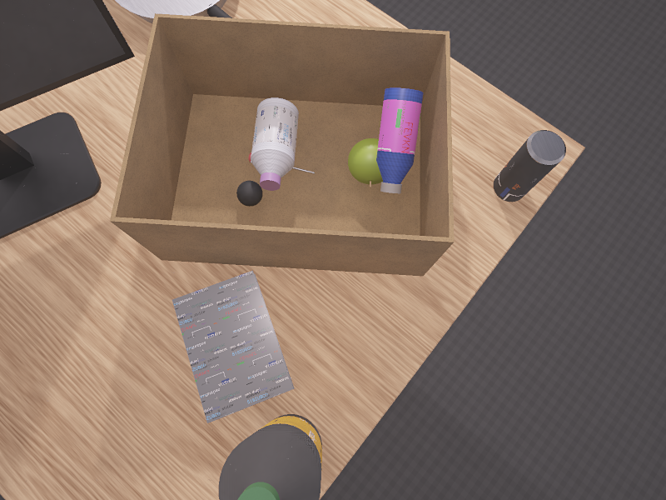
How far away from the viewer does the book located at [231, 346] sit? Give it in cm. A rough figure will do. Tell me briefly.
Around 62 cm.
How far away from the viewer does the ball located at [249, 193] sit? Give it in cm. A rough figure will do. Tell me briefly.
Around 67 cm.
How far away from the viewer does point [304, 459] sit? Give it in cm. A rough figure will do. Tell me briefly.
Around 38 cm.
How far away from the viewer does the bottle located at [398, 136] sit? Give it in cm. A rough figure will do. Tell me briefly.
Around 60 cm.
